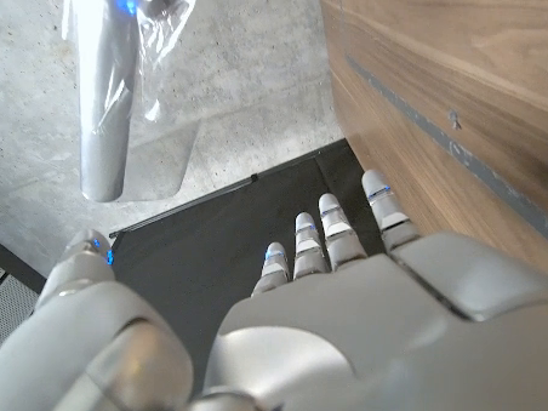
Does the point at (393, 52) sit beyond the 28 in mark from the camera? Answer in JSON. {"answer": false}
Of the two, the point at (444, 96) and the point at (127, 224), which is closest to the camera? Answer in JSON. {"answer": "point at (444, 96)"}
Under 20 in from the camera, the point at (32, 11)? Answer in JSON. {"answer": false}
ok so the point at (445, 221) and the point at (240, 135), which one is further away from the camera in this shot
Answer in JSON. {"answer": "point at (240, 135)"}
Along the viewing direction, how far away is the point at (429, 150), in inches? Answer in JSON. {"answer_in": 14}
